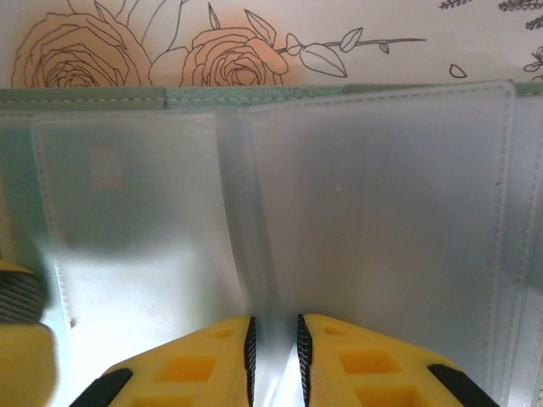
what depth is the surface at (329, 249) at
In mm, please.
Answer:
Estimated at 83 millimetres.
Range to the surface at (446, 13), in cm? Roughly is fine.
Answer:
About 7 centimetres from the camera.
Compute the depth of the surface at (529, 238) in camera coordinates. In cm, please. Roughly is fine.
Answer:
I'd say 8 centimetres.
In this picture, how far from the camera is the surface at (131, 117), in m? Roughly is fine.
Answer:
The depth is 0.08 metres.
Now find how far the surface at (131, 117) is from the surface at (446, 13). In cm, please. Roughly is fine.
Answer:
~8 centimetres
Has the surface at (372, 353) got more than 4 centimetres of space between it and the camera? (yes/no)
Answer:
yes
